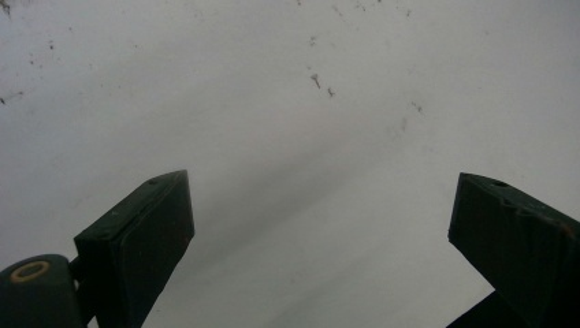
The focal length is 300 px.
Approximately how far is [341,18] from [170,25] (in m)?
0.088

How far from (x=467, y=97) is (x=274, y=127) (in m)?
0.116

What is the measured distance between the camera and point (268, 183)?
6.04 inches

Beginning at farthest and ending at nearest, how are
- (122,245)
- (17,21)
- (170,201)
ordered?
(17,21), (170,201), (122,245)

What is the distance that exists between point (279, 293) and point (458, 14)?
7.38 inches

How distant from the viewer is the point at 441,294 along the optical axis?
173mm

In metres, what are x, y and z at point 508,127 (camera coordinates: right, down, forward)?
(0.132, -0.022, 0.179)

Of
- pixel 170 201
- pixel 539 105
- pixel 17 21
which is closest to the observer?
pixel 170 201

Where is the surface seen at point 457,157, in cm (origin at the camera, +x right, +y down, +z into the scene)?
(9.8, -0.4, 17.3)

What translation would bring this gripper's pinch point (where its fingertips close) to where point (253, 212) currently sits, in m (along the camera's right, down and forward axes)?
(-0.028, 0.017, 0.039)

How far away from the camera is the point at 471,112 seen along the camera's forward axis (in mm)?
174

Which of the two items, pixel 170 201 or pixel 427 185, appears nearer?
pixel 170 201

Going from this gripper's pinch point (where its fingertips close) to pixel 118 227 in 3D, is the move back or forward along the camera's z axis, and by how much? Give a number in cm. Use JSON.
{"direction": "back", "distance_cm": 5.1}

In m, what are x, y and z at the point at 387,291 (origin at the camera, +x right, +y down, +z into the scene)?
(0.055, 0.072, 0.167)

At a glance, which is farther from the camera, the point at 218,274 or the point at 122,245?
the point at 218,274

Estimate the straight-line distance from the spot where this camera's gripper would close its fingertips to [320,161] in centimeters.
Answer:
4.6

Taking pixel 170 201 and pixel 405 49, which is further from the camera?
pixel 405 49

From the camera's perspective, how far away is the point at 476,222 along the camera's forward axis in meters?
0.082

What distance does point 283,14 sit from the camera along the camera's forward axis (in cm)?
15.3

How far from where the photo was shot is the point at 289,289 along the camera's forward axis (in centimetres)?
15.6

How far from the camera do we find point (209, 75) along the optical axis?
147mm

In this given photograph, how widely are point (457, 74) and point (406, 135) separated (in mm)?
49

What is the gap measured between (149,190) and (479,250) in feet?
0.301

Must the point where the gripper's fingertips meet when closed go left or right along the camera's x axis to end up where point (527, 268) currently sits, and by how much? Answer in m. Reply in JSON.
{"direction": "right", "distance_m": 0.043}

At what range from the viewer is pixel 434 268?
6.76 inches

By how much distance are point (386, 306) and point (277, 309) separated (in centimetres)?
6.2

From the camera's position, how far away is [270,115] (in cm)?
15.3
